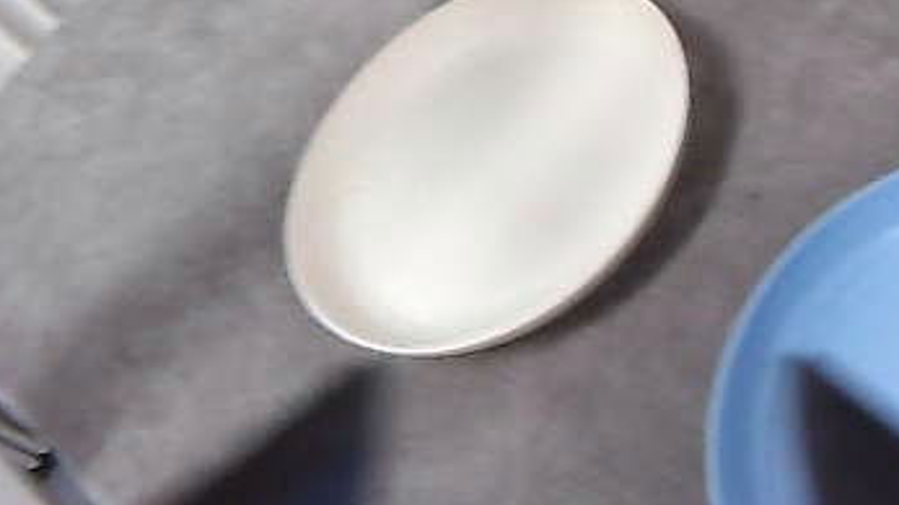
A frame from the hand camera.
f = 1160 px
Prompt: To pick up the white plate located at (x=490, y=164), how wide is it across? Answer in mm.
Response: 195

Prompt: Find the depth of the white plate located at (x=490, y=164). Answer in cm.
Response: 52.7

